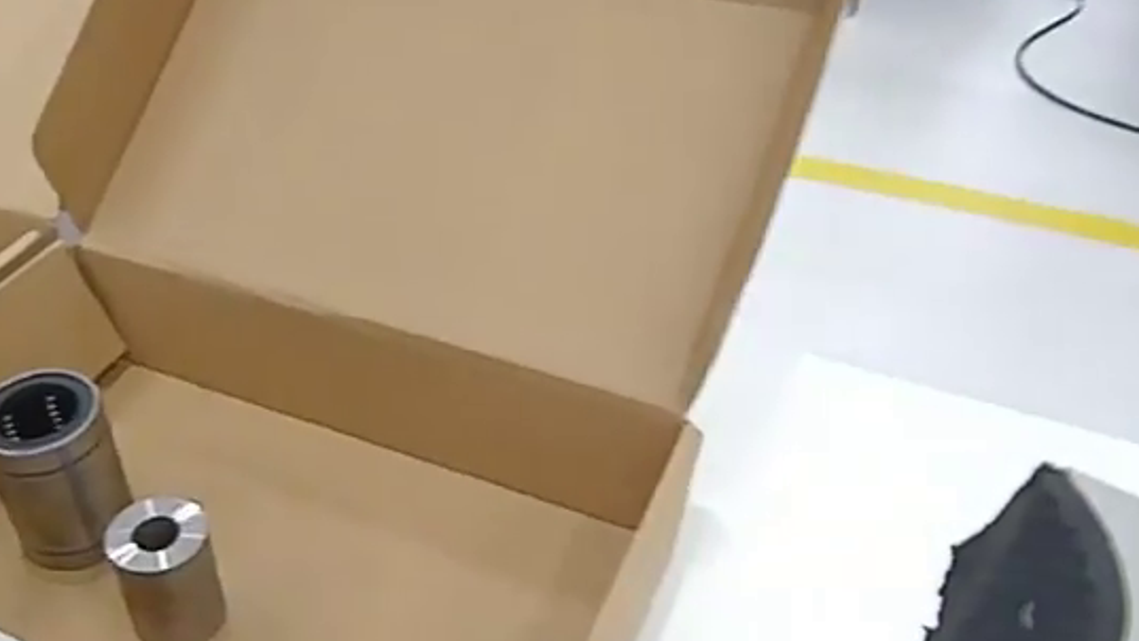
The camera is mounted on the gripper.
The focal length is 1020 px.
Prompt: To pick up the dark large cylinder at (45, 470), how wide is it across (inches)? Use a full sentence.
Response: Edge to edge, the dark large cylinder at (45, 470) spans 1.8 inches.

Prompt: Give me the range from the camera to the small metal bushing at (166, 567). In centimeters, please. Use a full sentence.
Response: Looking through the camera, the small metal bushing at (166, 567) is about 37.3 centimeters away.

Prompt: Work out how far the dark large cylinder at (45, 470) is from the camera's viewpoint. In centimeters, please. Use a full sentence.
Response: The distance between the lens and the dark large cylinder at (45, 470) is 39.2 centimeters.

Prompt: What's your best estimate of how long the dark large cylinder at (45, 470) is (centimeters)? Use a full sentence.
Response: In the real world, the longest dimension of the dark large cylinder at (45, 470) is about 8.3 centimeters.

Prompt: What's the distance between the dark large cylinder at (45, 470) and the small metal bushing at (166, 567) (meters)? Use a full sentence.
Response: Going straight from the dark large cylinder at (45, 470) to the small metal bushing at (166, 567) covers 0.066 meters.

